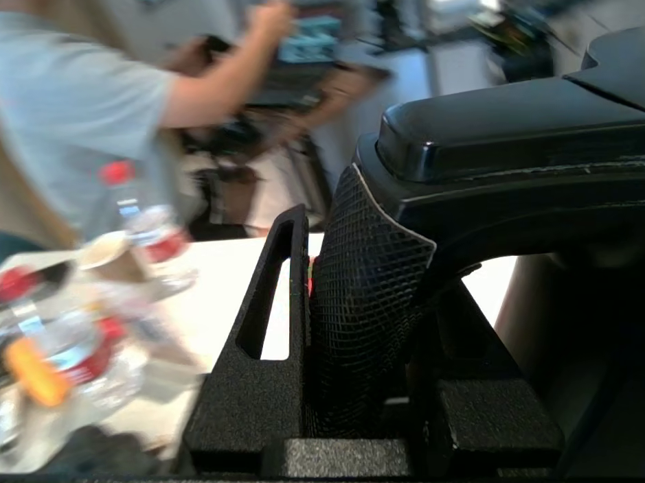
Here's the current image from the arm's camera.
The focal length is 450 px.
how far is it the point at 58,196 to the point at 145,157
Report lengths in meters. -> About 0.210 m
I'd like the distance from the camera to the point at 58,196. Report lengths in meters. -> About 0.939 m
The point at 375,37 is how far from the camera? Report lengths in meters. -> About 1.386 m
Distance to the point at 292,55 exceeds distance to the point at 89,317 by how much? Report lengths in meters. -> About 0.967 m
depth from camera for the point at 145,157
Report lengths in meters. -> About 0.942 m
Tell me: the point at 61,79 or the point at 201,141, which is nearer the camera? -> The point at 61,79
